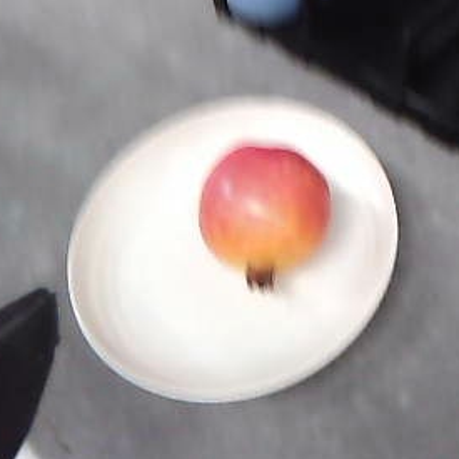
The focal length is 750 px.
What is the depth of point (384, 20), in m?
0.588
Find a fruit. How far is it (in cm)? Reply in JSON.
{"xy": [264, 207], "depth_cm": 42.4}
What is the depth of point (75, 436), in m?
0.420
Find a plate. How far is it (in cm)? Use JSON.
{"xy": [147, 317], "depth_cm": 45.7}
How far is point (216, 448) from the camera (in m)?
0.409
